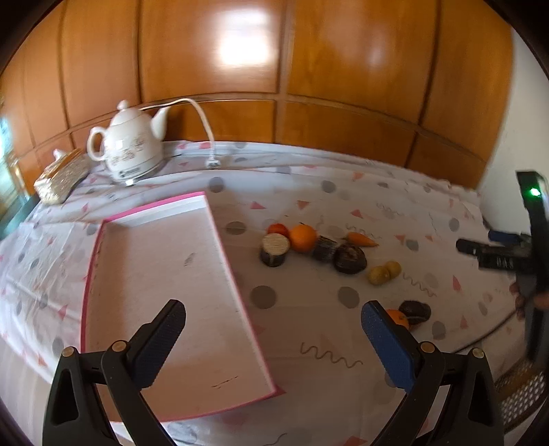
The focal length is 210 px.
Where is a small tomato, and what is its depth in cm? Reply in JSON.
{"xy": [277, 229], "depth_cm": 28.3}
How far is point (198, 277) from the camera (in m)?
0.24
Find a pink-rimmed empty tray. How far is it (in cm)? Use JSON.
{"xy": [177, 280], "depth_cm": 23.4}
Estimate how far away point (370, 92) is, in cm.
38.0
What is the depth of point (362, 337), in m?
0.20
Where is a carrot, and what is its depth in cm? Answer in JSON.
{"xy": [360, 239], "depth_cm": 30.2}
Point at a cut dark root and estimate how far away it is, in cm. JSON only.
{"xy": [273, 249], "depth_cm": 25.5}
